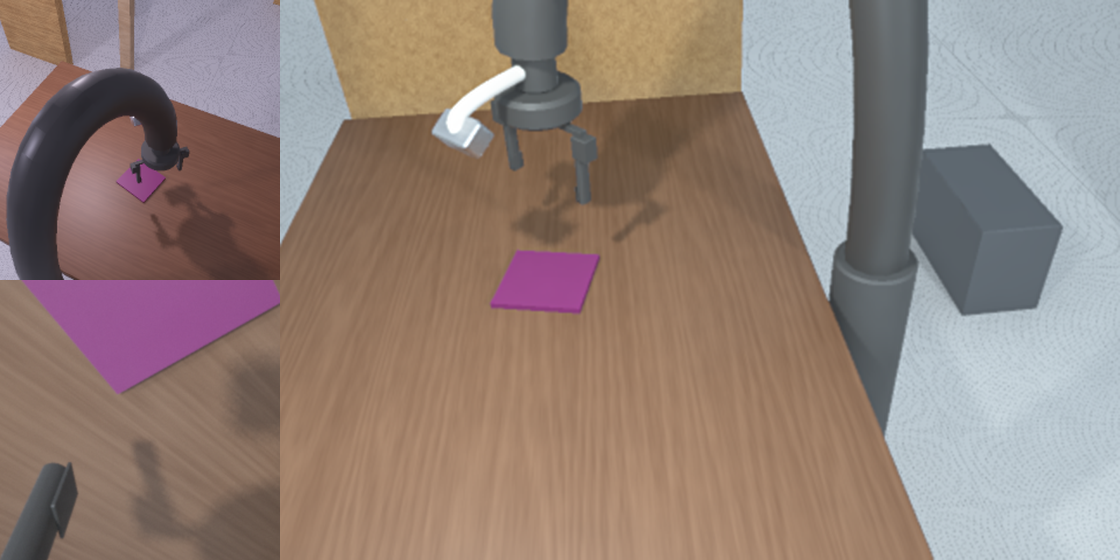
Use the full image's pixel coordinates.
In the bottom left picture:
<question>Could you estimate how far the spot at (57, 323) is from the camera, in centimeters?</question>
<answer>Roughly 20 centimeters.</answer>
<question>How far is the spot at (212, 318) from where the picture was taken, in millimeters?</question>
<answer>Roughly 181 millimeters.</answer>
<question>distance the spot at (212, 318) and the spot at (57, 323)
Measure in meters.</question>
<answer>Roughly 0.08 meters.</answer>
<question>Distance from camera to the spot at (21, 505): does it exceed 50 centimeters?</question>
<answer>No.</answer>
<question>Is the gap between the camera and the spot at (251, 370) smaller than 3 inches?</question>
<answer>No.</answer>
